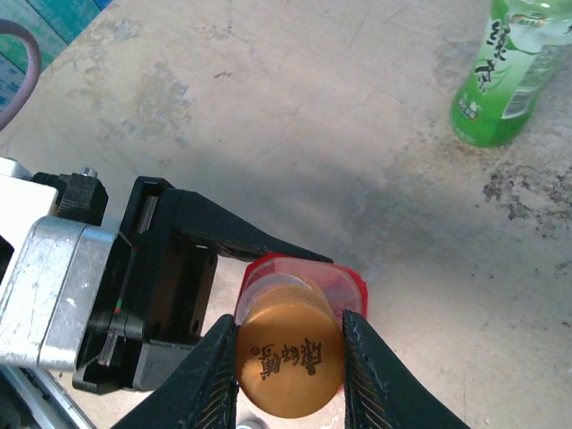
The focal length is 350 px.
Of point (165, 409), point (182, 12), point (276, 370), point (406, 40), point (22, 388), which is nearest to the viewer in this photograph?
point (165, 409)

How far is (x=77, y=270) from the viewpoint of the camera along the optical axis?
0.326ft

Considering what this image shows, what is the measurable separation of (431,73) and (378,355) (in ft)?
1.271

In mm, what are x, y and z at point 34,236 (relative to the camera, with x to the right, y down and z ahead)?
(-71, 6, 99)

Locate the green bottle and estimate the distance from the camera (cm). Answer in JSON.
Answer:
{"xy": [514, 70], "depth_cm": 25.0}

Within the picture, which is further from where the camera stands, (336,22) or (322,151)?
(336,22)

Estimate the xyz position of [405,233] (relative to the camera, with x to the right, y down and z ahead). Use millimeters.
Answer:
(111, 17, 327)

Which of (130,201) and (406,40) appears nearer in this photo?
(130,201)

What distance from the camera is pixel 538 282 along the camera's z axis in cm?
29.2

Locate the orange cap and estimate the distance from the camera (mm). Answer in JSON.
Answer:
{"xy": [290, 361], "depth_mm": 86}

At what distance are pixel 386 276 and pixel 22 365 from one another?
275 mm

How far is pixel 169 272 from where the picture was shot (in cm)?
16.6

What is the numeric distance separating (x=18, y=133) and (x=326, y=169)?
0.421 m

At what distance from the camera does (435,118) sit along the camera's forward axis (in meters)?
0.361

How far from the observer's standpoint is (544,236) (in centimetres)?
30.3

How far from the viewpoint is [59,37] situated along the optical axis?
557 mm

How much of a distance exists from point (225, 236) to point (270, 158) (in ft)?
0.747

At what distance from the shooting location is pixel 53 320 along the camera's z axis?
0.095m

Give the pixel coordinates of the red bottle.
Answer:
[299,272]

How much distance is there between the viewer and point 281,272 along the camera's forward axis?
14.4cm
